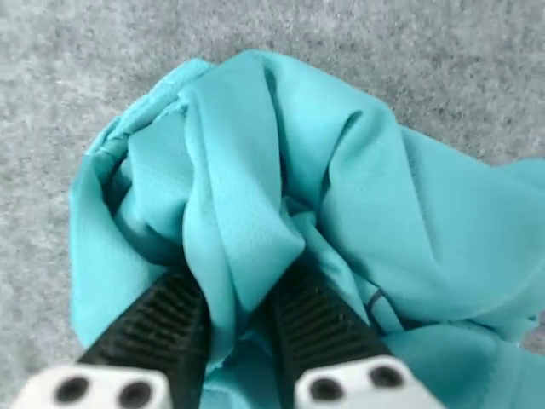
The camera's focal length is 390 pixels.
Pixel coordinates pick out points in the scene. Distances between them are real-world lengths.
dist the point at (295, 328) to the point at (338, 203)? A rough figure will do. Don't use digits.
four centimetres

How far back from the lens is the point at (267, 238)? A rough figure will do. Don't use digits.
ten centimetres

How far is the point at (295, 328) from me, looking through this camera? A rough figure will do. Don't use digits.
nine centimetres

